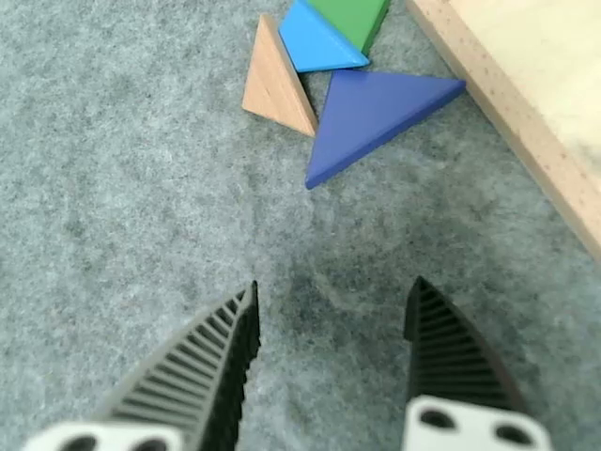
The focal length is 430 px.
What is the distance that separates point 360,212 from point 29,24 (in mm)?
179

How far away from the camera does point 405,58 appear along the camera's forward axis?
0.147m

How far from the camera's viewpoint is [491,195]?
0.128 metres

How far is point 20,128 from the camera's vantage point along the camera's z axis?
18.2 centimetres

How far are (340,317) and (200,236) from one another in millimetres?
55

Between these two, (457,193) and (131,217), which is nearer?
(457,193)

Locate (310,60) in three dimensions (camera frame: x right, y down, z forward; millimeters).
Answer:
(7, -56, 149)

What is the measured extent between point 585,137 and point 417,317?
0.078 metres

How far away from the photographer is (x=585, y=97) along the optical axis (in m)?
0.128

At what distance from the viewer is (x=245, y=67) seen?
0.529ft

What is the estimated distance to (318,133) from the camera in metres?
0.142

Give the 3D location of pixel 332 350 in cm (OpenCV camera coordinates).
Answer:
(1.3, 3.9, 12.9)

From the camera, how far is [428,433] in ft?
0.226

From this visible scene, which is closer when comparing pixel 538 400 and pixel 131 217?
pixel 538 400

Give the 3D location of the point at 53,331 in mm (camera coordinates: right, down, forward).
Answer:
(-85, 39, 154)

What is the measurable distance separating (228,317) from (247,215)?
0.046 m

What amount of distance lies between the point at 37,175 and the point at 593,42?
0.203 meters

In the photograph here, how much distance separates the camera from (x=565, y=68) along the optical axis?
5.15 inches

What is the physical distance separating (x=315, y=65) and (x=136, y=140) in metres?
0.073

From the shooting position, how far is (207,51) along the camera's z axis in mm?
167

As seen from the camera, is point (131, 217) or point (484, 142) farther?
point (131, 217)
